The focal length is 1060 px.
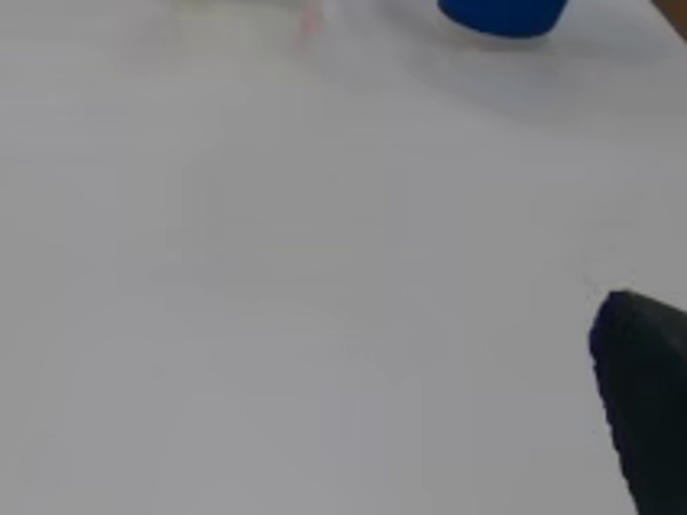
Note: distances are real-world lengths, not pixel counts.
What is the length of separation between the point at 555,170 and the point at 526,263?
0.072 metres

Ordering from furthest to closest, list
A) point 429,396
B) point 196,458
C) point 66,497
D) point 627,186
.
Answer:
point 627,186 → point 429,396 → point 196,458 → point 66,497

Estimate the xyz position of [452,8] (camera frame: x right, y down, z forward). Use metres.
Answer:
(0.049, -0.120, 0.552)

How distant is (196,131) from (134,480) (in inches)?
7.57

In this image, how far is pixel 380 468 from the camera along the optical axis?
30.3 centimetres

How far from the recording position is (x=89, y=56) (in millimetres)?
470

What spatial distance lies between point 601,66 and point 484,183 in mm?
138

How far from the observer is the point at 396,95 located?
0.489 metres

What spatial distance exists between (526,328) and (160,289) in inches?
4.80

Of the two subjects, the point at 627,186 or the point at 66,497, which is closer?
the point at 66,497

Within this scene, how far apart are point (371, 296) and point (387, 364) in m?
0.034

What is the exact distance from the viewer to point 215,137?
43.1cm

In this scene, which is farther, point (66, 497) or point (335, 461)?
point (335, 461)

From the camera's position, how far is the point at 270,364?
0.327 metres

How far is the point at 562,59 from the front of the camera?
547mm

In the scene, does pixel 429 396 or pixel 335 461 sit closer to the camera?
pixel 335 461

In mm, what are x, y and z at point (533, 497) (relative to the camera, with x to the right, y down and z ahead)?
(51, 67, 306)

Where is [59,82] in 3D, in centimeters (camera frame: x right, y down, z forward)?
(-12.1, -7.6, 44.6)

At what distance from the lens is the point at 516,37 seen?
1.795ft

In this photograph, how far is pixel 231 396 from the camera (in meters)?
0.313

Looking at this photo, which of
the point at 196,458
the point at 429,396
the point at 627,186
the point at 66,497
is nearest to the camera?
the point at 66,497

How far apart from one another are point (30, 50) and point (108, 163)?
0.101 m

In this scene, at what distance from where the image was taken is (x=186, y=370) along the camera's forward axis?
0.318 metres
